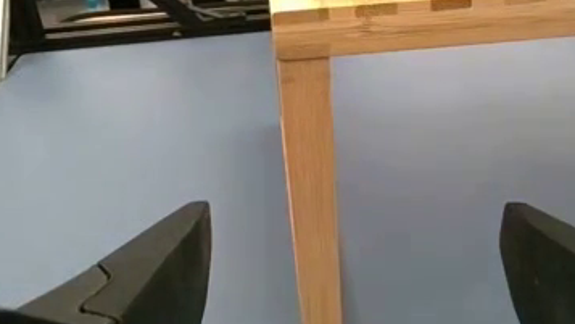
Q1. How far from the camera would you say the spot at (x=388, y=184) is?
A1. 37.6 centimetres

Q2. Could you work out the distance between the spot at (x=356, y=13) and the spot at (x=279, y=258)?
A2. 18.1 centimetres

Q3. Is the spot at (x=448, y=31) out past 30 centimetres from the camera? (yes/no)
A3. no

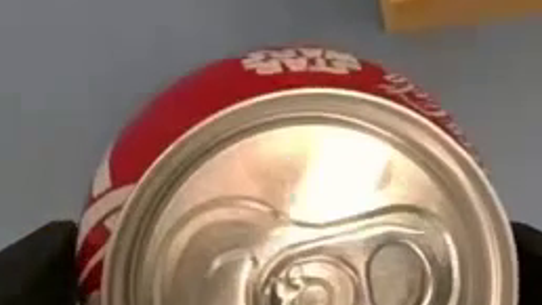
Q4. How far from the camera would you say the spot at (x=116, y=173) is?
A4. 9.0 centimetres

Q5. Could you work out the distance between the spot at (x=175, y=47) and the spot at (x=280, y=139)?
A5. 9.3 centimetres

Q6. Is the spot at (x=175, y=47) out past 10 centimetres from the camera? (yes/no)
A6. yes

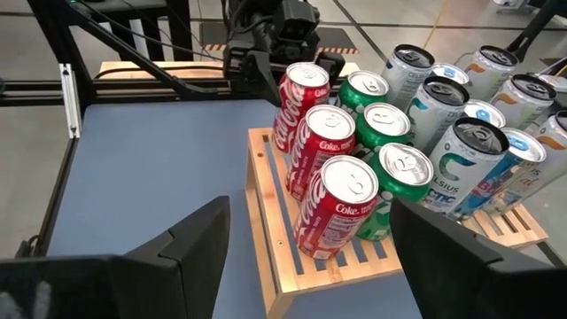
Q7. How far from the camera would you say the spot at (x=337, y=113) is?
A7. 32.4 centimetres

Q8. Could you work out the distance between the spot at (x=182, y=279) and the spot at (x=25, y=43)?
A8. 299.5 centimetres

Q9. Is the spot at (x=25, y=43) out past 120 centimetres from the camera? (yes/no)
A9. yes

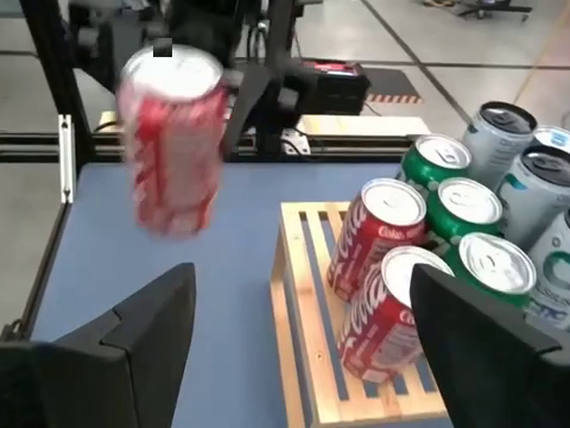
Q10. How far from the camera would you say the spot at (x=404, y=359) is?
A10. 29.5 centimetres

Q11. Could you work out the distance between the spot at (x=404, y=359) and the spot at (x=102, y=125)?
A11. 75.7 centimetres

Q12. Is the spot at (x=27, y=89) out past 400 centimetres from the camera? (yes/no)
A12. no

